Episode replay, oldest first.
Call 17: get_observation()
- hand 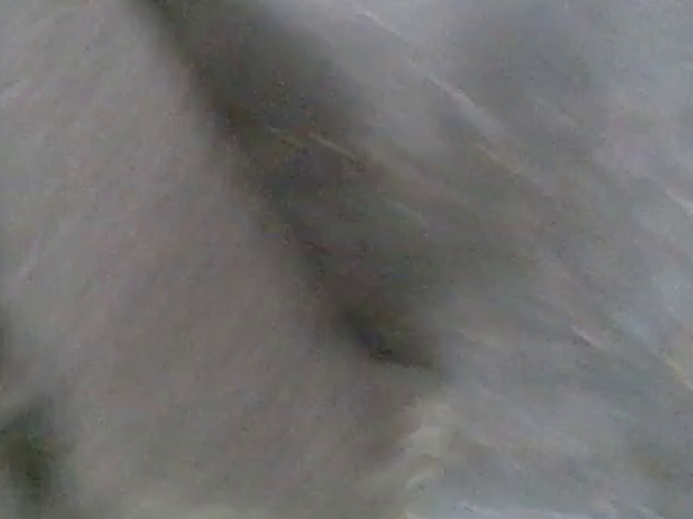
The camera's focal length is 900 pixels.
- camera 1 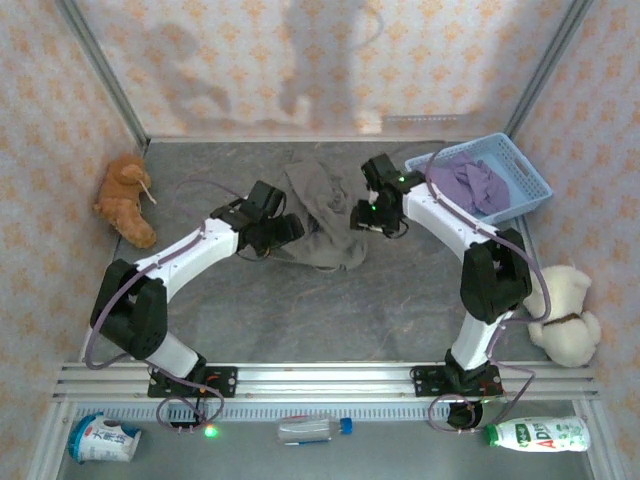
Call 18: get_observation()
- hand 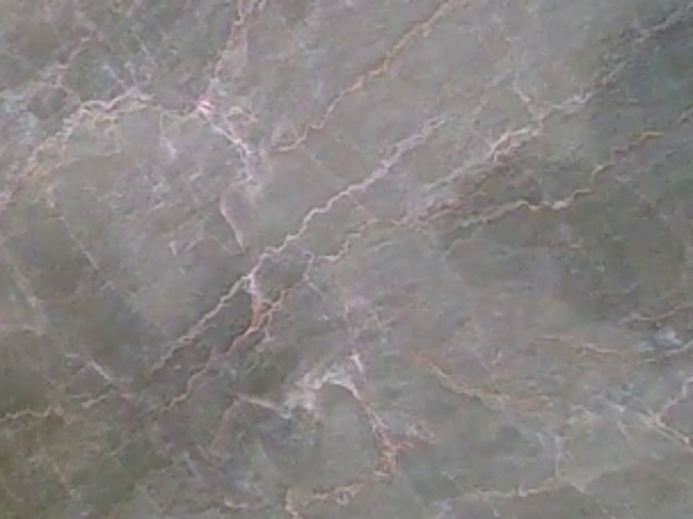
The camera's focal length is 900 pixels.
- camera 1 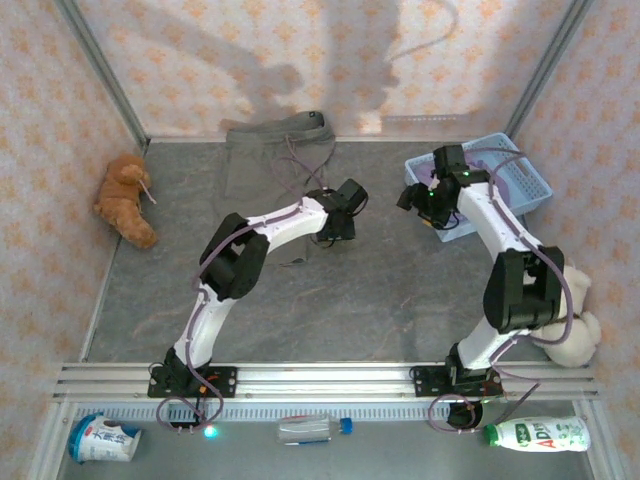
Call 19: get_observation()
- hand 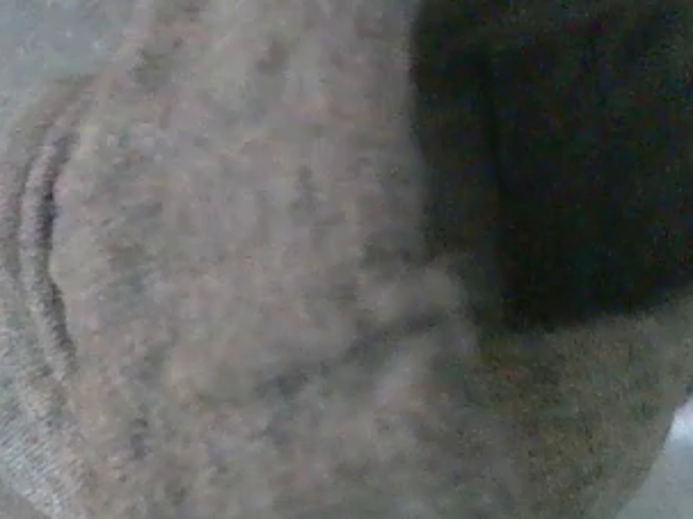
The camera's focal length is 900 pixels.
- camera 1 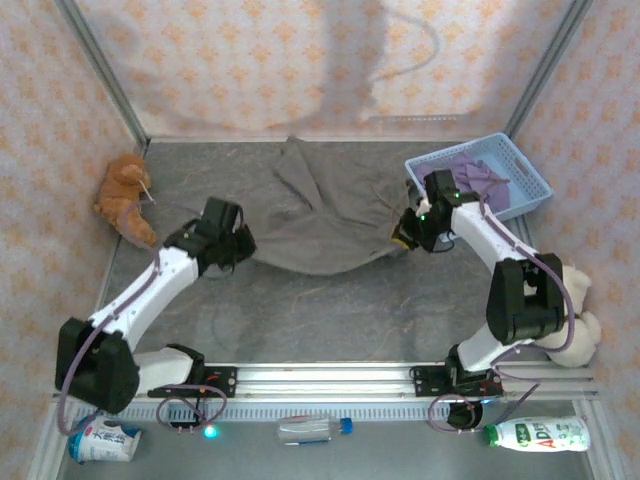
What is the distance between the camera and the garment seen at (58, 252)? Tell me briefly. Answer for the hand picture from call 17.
It's roughly 17.1 cm from the lens.
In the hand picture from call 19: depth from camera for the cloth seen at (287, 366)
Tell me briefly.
That's 7.1 cm.
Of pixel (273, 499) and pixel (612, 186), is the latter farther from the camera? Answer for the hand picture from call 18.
No
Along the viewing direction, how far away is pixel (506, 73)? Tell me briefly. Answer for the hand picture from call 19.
Close to 14.1 cm.
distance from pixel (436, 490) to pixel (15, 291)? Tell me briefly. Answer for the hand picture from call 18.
It's about 12.7 cm.
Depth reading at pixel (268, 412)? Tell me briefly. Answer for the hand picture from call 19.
Estimated at 7.0 cm.
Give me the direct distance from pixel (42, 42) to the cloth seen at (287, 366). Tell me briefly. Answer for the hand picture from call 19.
That's roughly 14.0 cm.
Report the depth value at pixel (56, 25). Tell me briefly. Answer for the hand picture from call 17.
Pixel (56, 25) sits about 17.3 cm away.
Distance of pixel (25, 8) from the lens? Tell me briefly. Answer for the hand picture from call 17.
That's 17.3 cm.
